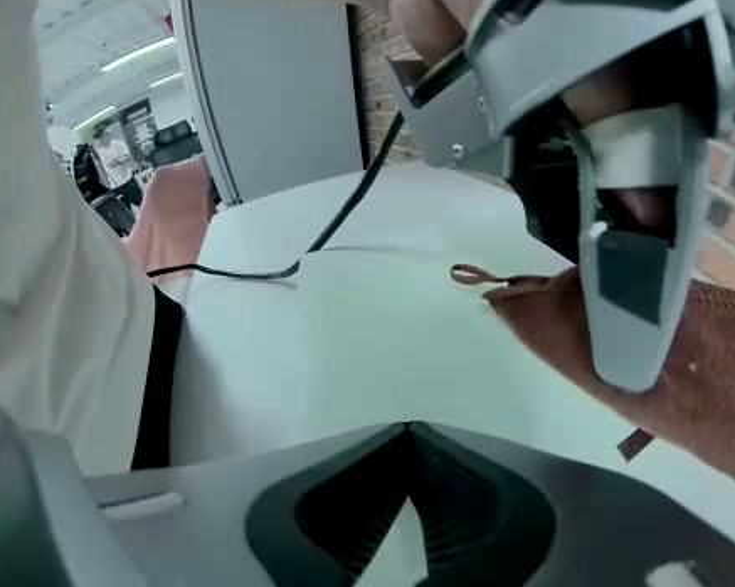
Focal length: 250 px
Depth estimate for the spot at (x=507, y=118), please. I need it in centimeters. Estimated at 6 cm.
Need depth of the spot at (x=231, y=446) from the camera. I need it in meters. The spot at (x=231, y=446) sits about 0.17 m away.
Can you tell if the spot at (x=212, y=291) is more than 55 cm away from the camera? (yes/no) no
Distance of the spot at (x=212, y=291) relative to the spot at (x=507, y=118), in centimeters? roughly 38 cm
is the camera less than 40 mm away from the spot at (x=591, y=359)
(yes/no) no
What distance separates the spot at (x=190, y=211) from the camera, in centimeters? Roughly 122 cm from the viewpoint.
